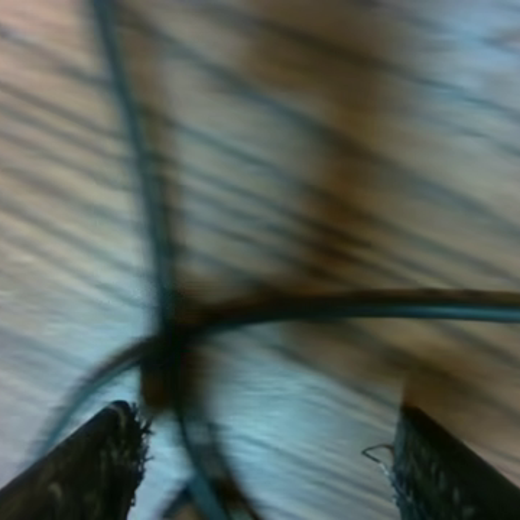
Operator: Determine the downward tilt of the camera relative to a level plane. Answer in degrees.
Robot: Approx. 69 degrees.
